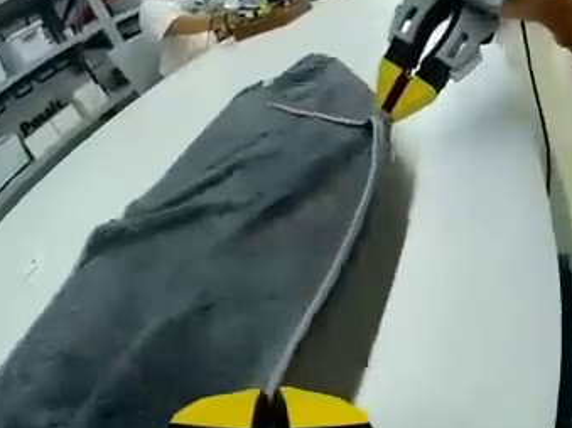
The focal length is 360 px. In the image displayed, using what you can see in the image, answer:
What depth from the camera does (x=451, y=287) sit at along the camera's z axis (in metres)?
0.18

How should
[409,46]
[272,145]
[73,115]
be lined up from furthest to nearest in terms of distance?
[73,115] → [272,145] → [409,46]

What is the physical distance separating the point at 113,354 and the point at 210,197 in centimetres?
17.2

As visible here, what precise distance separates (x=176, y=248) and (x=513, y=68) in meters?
0.43

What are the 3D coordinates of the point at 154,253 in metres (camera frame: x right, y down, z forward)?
(-0.117, 0.035, 0.302)

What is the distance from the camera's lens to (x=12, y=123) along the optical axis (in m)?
2.07

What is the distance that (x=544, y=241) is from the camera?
17.0 cm

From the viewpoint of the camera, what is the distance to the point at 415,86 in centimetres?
25.3

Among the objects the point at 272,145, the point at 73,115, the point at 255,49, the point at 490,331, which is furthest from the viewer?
the point at 73,115

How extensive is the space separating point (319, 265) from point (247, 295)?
50mm

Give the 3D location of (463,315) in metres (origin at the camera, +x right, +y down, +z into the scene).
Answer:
(0.092, 0.051, 0.162)

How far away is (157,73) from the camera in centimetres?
172.8

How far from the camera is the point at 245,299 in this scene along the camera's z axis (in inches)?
8.69

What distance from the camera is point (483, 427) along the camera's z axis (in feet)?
0.38

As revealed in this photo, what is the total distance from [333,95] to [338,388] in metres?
0.36

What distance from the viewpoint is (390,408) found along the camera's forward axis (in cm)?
14.0

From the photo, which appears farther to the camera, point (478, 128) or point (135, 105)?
point (135, 105)

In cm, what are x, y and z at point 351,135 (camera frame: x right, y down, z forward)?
(6.3, -7.5, 33.1)

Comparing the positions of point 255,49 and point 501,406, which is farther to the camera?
point 255,49

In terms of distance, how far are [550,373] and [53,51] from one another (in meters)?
2.60

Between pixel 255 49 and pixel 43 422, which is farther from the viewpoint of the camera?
pixel 255 49

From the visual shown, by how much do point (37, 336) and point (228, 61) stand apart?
0.92 metres

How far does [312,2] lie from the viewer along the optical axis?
5.352 feet
